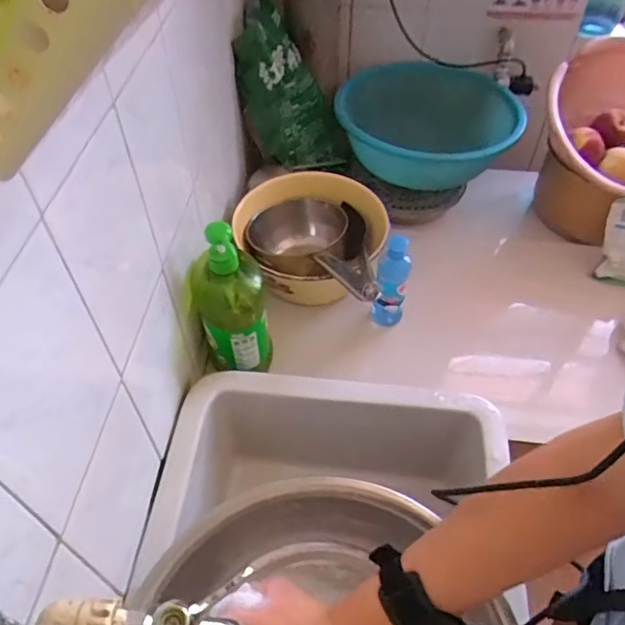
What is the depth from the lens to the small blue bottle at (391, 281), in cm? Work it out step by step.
Edges: (400, 234), (381, 326)
Physical span across the line of sight ≈ 14.0 cm
Span in pixels = √((400 - 381)² + (326 - 234)²) = 94 px
Focal length ≈ 550 px
Depth = focal length × physical span / span in pixels = 550 × 14.0 / 94 = 81.9 cm
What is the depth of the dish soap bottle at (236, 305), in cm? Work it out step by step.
Edges: (216, 220), (238, 370)
Physical span across the line of sight ≈ 19.6 cm
Span in pixels = √((238 - 216)² + (370 - 220)²) = 152 px
Depth = focal length × physical span / span in pixels = 550 × 19.6 / 152 = 70.9 cm
